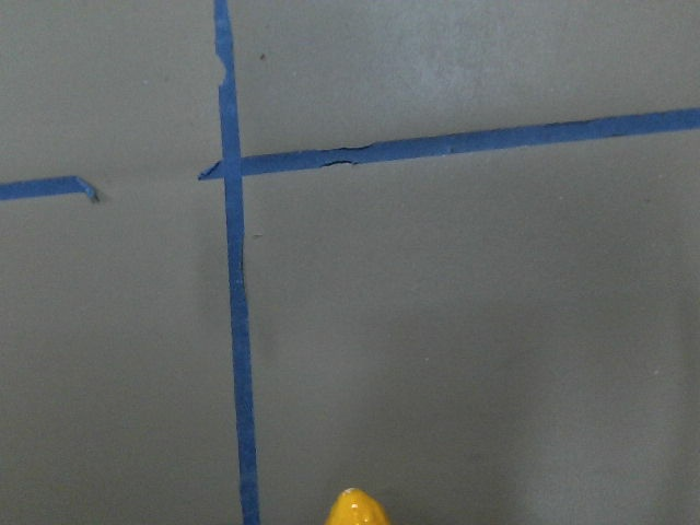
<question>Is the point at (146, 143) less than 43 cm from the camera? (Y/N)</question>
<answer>Y.</answer>
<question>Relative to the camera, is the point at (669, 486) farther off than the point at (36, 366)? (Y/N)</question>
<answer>N.</answer>
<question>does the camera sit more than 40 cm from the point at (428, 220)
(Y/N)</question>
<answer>N.</answer>
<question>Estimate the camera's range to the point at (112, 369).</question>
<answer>27.8 cm.</answer>
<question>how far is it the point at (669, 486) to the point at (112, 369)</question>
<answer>28.9 cm.</answer>
